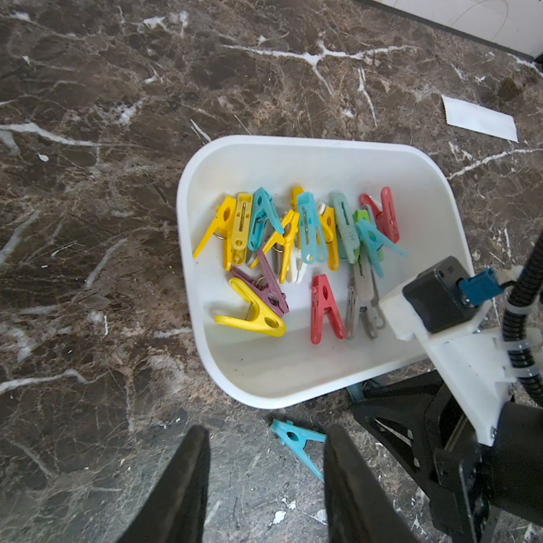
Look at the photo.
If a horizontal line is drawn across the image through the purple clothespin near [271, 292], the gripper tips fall below it.
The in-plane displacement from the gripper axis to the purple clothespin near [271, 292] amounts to 5 millimeters right and 37 millimeters down.
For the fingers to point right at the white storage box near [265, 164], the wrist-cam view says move up.
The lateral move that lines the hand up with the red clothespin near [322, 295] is 50 millimeters right.
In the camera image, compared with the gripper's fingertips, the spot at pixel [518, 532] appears lower.
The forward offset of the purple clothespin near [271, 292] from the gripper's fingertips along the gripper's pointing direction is 150 millimeters.
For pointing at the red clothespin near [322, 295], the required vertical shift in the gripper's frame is down.
